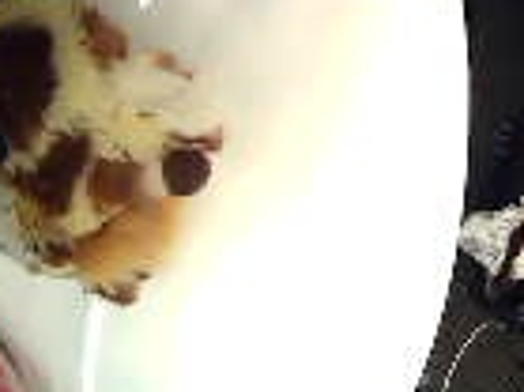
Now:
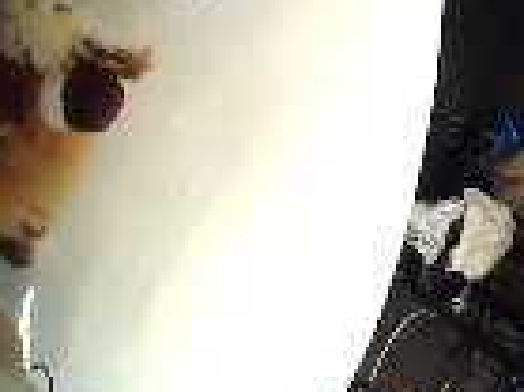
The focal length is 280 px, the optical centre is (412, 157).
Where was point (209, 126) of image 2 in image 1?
[280, 168]
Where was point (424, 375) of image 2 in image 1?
[495, 388]
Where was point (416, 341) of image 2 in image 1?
[485, 354]
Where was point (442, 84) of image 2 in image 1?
[481, 93]
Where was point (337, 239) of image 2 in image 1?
[395, 253]
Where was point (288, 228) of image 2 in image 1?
[352, 246]
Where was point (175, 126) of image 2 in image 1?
[252, 171]
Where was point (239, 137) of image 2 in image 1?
[305, 175]
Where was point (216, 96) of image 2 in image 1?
[283, 144]
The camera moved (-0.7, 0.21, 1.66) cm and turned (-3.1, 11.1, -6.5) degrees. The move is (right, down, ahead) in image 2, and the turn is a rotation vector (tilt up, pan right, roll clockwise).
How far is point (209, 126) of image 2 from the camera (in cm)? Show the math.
In image 1: (280, 168)
Lens distortion: too large to triangulate
Depth ≈ 7.9 cm
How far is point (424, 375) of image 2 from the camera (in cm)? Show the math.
In image 1: (495, 388)
Lens distortion: too large to triangulate
Depth ≈ 177.6 cm
